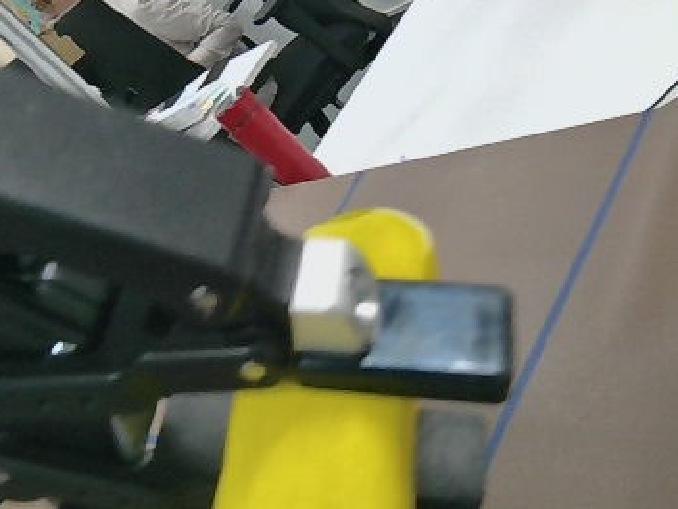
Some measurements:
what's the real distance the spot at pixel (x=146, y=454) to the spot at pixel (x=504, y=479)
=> They're about 47.4 centimeters apart.
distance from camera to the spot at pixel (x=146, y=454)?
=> It's about 19.1 centimeters away.
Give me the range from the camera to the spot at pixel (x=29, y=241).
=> Somewhere near 14.1 centimeters.
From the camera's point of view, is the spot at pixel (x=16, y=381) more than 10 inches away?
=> no
